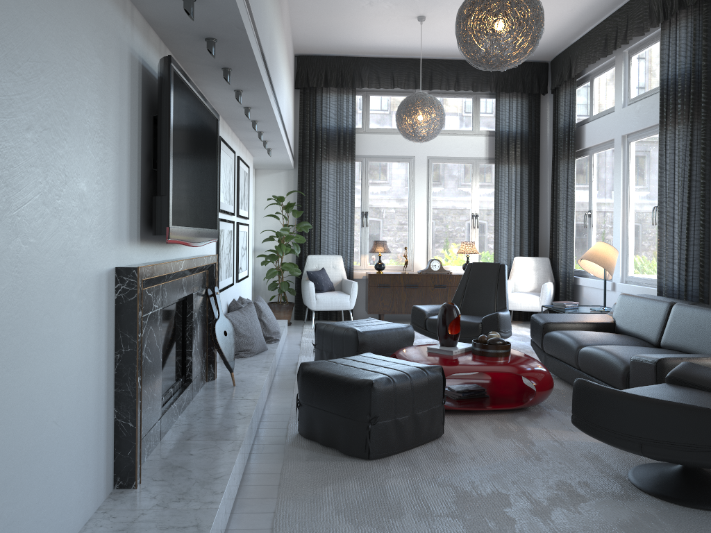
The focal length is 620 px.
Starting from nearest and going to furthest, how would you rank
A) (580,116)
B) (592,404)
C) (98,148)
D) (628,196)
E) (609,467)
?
(98,148) < (592,404) < (609,467) < (628,196) < (580,116)

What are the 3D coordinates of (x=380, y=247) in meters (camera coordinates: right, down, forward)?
(0.30, 0.07, 7.37)

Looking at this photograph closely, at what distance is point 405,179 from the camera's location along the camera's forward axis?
25.8 feet

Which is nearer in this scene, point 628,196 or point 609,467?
point 609,467

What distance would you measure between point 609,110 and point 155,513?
6.05 meters

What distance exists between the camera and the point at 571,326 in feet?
15.4

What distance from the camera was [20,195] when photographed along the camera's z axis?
1.43 m

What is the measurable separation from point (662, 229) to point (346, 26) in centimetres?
375

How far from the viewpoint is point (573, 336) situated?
14.0 ft

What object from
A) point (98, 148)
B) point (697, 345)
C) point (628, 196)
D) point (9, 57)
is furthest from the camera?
point (628, 196)

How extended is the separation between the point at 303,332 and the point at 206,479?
174 inches

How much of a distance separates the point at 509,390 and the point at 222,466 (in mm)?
2335

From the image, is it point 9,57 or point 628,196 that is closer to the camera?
point 9,57

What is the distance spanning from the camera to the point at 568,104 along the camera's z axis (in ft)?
23.7

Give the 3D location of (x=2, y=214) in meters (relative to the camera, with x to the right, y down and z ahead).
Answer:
(-0.78, -0.06, 1.35)

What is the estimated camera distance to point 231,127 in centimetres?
482

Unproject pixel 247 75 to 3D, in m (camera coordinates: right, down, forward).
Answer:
(-0.57, -0.89, 3.27)

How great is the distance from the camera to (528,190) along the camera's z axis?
7803 millimetres

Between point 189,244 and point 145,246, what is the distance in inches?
12.6

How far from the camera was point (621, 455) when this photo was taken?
291 centimetres

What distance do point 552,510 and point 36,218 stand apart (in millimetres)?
2030

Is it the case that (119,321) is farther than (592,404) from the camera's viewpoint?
No

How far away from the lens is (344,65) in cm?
761
